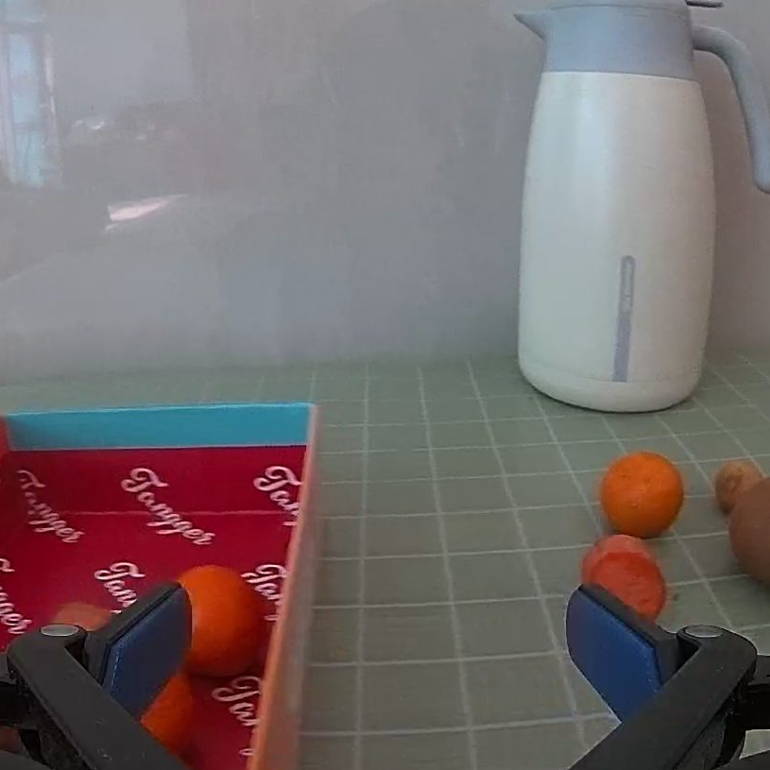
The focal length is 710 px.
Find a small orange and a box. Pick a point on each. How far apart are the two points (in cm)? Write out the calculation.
Small orange: pixel (641, 494), depth ≈ 28.8 cm
Box: pixel (59, 506), depth ≈ 33.3 cm
Offset in the image plane ≈ 27.6 cm
Depth offset = 33.3 - 28.8 = 4.5 cm
Distance = √(offset in the image plane² + depth offset²) = √(27.6² + 4.5²) = 28.0 cm
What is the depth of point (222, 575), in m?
0.23
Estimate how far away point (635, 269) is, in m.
0.38
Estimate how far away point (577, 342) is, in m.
0.41
